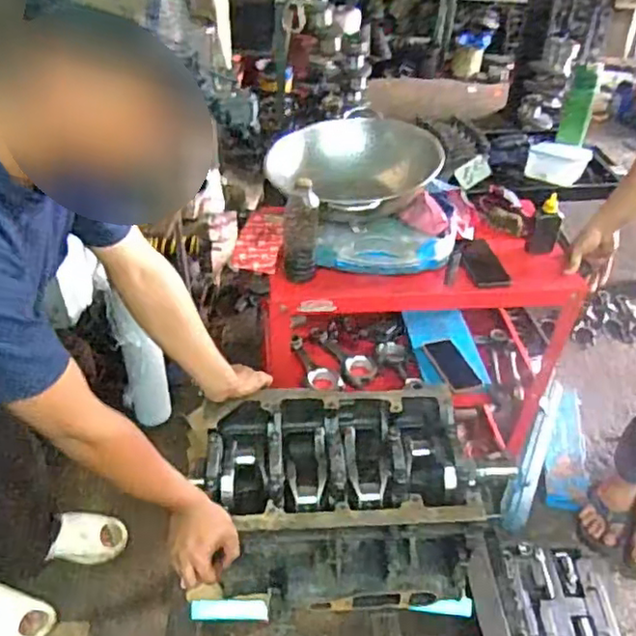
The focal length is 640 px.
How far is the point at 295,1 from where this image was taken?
7.950 feet

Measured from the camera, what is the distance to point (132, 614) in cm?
152.3

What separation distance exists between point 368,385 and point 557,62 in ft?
3.922

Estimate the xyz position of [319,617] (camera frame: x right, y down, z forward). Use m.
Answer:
(0.003, 0.538, 1.134)

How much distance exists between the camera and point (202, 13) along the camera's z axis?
197.6 centimetres

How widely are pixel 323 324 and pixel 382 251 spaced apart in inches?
16.47

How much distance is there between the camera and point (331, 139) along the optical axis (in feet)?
4.432

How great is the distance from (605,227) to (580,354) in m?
1.059

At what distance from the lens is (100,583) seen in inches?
60.83

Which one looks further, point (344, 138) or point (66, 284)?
point (66, 284)

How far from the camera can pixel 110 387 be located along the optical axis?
1971mm

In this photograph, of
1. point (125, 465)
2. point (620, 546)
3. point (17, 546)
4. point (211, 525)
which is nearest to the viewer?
point (125, 465)

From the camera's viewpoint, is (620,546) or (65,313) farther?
(65,313)

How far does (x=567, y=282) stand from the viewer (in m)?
1.344

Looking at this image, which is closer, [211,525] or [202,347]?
[211,525]

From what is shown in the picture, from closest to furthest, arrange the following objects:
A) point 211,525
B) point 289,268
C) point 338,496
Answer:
point 211,525 < point 338,496 < point 289,268

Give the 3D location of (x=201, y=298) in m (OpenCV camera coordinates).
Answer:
(-0.397, -0.065, 2.177)

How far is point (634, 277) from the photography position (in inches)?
101.85

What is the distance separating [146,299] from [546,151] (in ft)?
3.751

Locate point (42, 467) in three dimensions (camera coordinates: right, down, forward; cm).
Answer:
(-69.5, 37.8, 160.1)

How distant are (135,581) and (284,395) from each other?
0.782 metres

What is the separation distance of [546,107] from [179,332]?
1.544 m

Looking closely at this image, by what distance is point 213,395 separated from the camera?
1083 mm
